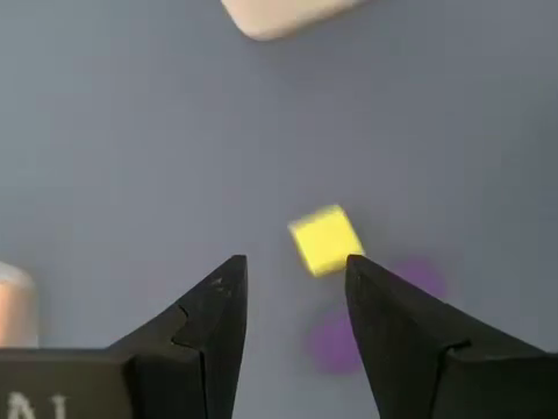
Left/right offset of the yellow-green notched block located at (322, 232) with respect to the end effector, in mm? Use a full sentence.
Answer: To be in line with the yellow-green notched block located at (322, 232), the fingertips should slide 22 mm right.
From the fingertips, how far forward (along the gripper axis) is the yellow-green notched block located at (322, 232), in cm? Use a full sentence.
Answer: Looking down the gripper's axis, the fingertips are behind the yellow-green notched block located at (322, 232) by 8.9 cm.
